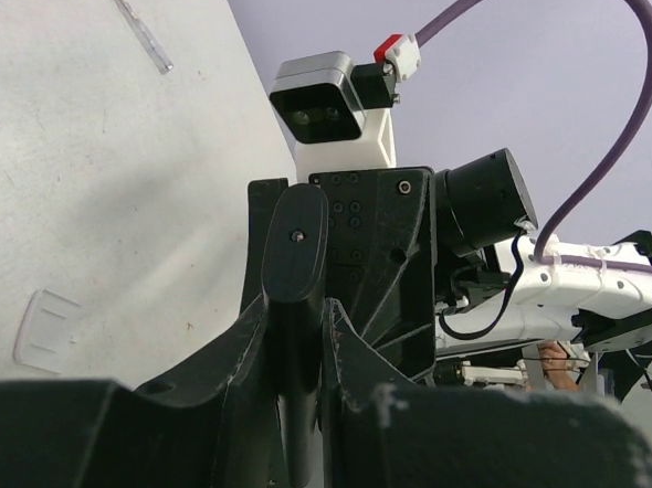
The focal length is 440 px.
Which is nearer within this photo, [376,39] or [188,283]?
[188,283]

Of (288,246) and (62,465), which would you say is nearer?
(62,465)

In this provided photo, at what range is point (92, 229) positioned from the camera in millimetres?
321

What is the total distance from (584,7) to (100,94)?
62.8 centimetres

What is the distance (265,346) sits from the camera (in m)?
0.10

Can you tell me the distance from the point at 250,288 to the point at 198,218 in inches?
10.17

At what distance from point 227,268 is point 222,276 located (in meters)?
0.01

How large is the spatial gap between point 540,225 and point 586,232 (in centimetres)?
8.1

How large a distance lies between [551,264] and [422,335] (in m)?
0.22

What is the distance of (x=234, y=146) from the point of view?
56.6 centimetres

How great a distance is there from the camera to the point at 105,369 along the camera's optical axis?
0.30 meters

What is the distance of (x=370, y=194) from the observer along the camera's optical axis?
8.35 inches

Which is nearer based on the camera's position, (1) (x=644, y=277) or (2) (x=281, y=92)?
(2) (x=281, y=92)

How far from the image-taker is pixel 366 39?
0.67 meters

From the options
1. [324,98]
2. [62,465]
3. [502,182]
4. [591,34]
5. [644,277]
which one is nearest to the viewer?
[62,465]

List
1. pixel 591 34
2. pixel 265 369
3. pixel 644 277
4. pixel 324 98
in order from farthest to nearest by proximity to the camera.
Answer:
1. pixel 591 34
2. pixel 644 277
3. pixel 324 98
4. pixel 265 369

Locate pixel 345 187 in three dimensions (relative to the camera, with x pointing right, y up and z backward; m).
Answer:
(0.010, 0.028, -0.220)

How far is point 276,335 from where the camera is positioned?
0.10 metres

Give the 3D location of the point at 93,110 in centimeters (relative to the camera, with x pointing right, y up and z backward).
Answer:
(-19.1, 11.0, -35.2)

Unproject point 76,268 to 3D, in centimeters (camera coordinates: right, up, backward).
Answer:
(-17.7, -1.8, -30.0)

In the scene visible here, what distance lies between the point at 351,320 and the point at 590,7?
25.69 inches

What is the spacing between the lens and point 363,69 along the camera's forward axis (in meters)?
0.21

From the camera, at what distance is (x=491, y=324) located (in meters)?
0.46
